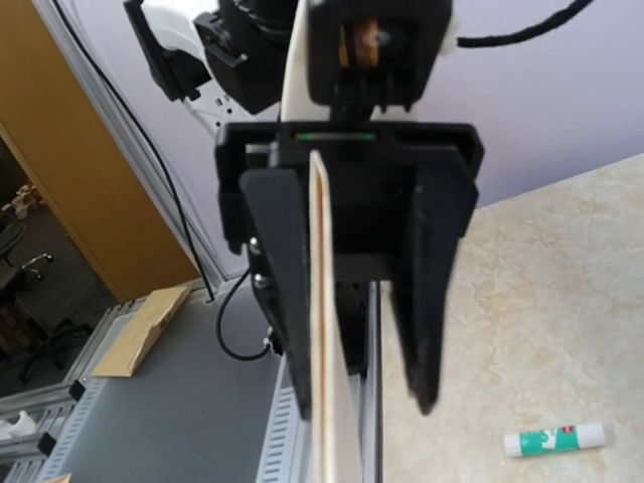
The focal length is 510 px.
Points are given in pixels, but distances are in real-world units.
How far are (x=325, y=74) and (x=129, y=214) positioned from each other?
150.8 cm

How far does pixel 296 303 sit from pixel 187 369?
617mm

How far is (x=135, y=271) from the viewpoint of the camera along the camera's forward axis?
1642 mm

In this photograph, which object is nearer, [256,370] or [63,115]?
[256,370]

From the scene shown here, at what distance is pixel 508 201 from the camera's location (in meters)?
0.726

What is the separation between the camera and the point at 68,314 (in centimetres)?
313.9

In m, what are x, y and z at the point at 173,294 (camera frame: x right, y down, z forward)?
(-0.257, 0.094, 0.899)

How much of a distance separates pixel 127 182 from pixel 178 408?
0.996 metres

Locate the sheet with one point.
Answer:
[325, 302]

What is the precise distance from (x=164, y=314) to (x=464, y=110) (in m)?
0.578

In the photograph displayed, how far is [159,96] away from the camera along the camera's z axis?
746 millimetres

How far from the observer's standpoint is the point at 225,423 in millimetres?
591

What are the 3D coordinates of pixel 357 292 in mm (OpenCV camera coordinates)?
(52, 64, 652)

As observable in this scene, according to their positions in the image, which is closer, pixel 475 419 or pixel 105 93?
pixel 475 419

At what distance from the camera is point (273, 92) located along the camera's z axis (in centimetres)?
29.6

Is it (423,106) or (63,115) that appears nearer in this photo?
(423,106)

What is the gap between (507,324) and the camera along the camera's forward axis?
1.744 ft

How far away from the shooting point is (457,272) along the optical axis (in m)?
0.647
